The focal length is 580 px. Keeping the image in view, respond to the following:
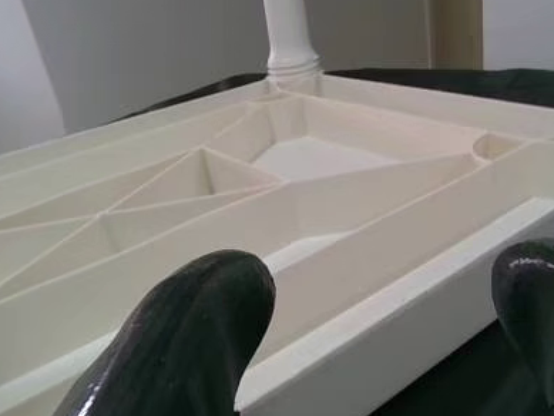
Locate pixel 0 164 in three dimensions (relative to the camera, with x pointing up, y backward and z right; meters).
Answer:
(0.027, -0.383, -0.174)

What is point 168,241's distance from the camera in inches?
9.55

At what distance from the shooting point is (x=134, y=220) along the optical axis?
0.268 meters

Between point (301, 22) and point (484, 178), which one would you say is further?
point (301, 22)

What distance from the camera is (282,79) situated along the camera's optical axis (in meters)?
0.526

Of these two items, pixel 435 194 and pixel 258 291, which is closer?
pixel 258 291

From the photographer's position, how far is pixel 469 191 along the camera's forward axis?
0.819ft

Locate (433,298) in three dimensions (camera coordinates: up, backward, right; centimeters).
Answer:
(-2.9, -17.8, 5.0)

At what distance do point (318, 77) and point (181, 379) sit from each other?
1.587 feet

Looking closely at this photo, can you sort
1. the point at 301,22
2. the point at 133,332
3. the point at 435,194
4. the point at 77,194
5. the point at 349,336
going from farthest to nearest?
the point at 301,22 > the point at 77,194 > the point at 435,194 > the point at 349,336 > the point at 133,332

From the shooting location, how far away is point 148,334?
71 mm

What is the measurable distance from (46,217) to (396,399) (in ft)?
0.707

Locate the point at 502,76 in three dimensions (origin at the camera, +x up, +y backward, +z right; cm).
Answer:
(13.8, -58.0, 23.5)

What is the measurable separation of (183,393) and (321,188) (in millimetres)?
208

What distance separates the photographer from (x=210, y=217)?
252mm

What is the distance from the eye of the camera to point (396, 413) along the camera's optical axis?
7.15 inches

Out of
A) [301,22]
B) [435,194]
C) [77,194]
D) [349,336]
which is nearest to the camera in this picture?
[349,336]

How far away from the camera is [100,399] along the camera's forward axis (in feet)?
0.204

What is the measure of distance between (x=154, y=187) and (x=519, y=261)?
26.8 cm

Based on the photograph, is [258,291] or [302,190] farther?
[302,190]

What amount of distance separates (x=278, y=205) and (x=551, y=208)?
118mm

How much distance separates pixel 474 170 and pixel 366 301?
4.67 inches

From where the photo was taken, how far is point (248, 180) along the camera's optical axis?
314 millimetres
